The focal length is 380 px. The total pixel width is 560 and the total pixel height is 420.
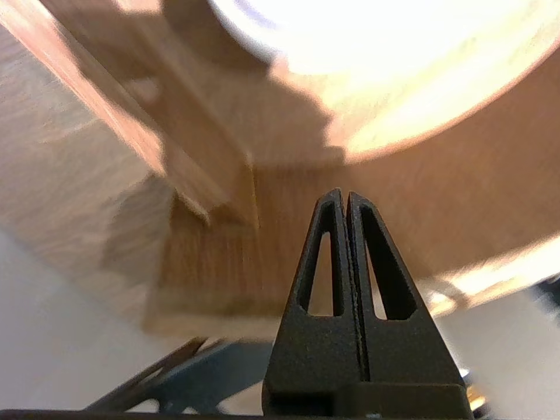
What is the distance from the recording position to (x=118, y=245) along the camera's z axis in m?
0.847

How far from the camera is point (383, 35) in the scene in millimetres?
184

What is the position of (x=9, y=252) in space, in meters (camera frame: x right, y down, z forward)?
(-0.521, 0.082, 0.776)

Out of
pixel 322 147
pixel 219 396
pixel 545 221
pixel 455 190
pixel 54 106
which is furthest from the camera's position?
pixel 54 106

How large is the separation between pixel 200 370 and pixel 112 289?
706mm

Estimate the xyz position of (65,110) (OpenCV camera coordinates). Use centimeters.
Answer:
(-35.5, -16.5, 66.2)

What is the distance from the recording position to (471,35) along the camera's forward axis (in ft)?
0.609

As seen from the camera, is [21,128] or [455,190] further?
[21,128]

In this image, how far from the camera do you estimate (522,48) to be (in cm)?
18.9

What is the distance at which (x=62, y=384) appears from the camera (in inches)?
29.15

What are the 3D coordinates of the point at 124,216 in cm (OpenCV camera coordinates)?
(-31.6, 1.3, 80.6)

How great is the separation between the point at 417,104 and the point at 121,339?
0.936 m

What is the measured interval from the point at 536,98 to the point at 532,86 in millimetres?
10

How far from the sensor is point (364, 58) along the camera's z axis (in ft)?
0.620

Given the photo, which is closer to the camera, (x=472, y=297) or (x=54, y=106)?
(x=472, y=297)

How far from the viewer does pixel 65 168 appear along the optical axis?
0.727 m

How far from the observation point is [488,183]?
0.164 meters

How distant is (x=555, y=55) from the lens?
184mm

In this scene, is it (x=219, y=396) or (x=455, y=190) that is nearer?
(x=455, y=190)

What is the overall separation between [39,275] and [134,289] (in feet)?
0.631

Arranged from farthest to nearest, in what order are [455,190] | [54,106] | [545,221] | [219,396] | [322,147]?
[54,106], [219,396], [322,147], [455,190], [545,221]

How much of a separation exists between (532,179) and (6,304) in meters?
0.835

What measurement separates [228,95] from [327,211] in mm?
101
